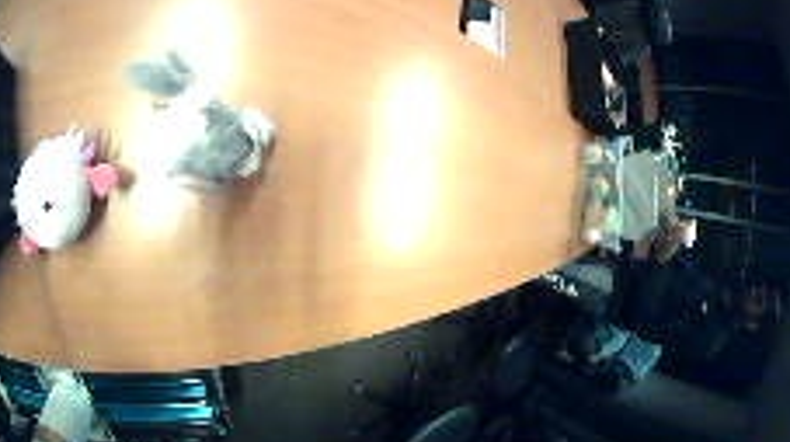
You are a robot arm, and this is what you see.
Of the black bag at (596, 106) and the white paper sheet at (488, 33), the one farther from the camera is the black bag.
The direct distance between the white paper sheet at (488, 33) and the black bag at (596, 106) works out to 50.1 centimeters.
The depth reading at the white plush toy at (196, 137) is 20.3 centimeters.
